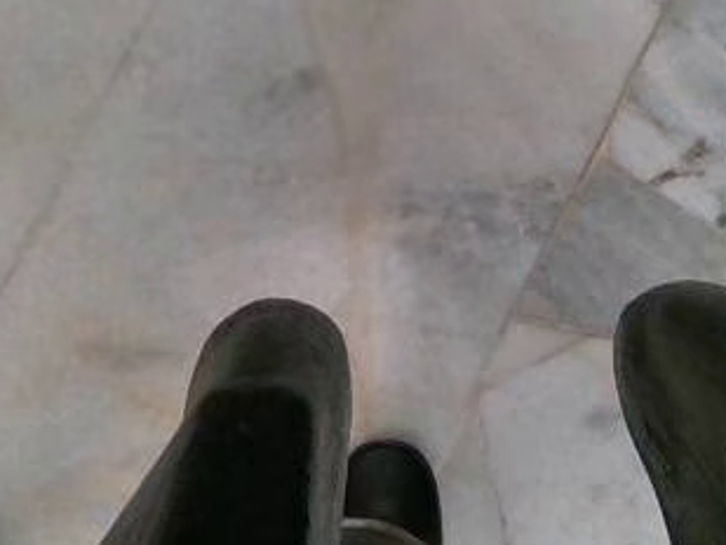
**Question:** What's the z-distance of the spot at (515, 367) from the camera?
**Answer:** 0.630 m

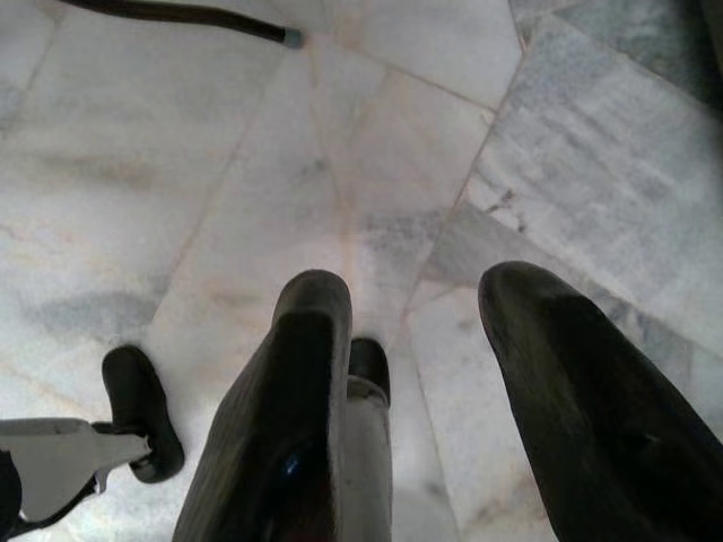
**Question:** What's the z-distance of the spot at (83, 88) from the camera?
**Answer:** 0.661 m

